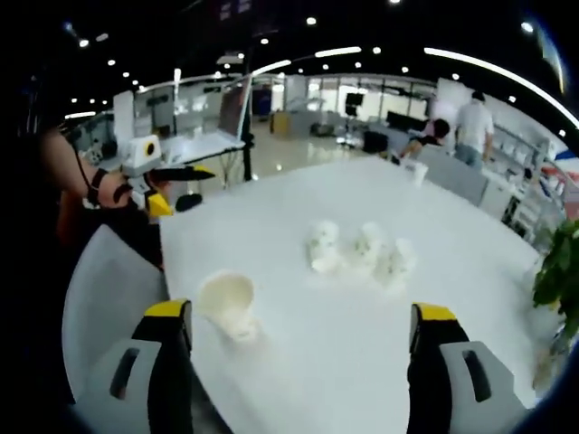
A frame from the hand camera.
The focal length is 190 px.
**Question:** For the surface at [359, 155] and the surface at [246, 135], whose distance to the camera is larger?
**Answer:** The surface at [359, 155] is the more distant one.

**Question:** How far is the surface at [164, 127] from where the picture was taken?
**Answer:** Somewhere near 458.3 centimetres.

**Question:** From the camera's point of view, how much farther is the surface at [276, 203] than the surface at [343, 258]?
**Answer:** My estimate is 17.3 centimetres.

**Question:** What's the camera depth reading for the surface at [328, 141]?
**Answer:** The depth is 522.1 centimetres.

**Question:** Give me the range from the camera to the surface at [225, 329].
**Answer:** It's 19.7 centimetres away.

